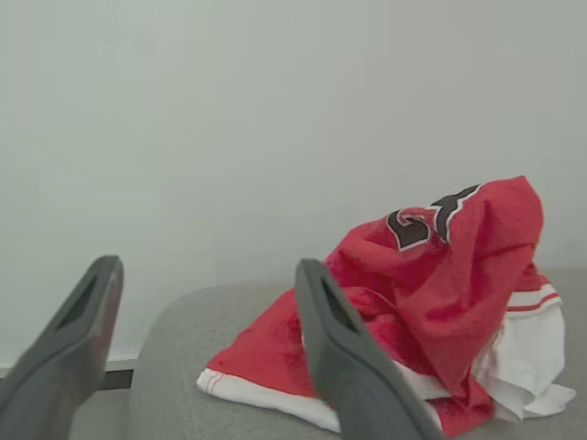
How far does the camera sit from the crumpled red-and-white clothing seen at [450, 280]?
297mm.
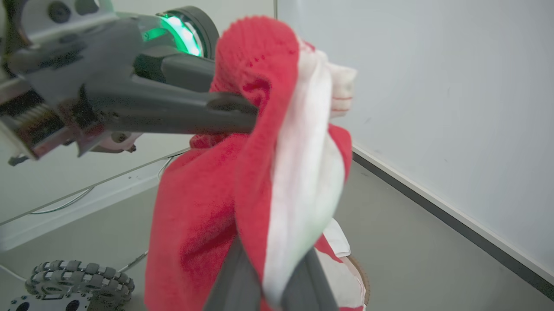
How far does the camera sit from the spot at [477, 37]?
438mm.
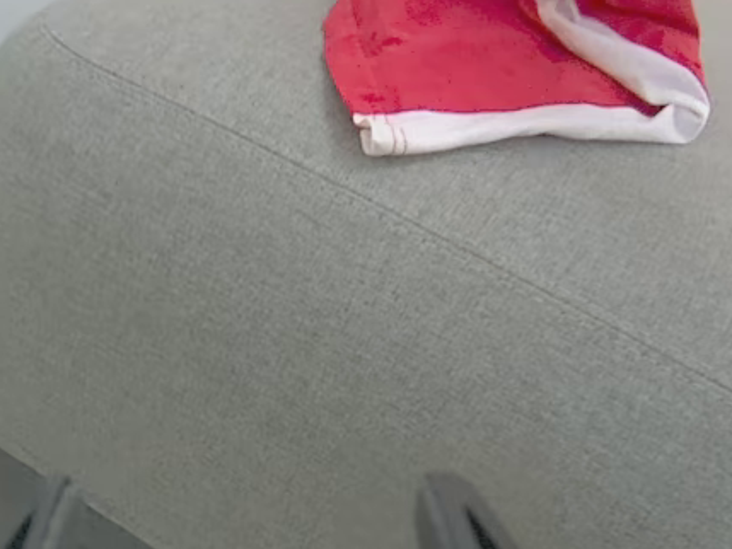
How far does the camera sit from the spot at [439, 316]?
340mm.
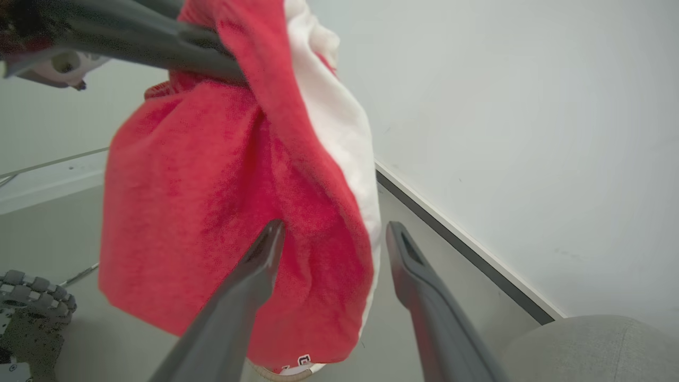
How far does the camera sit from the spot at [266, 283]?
84mm.
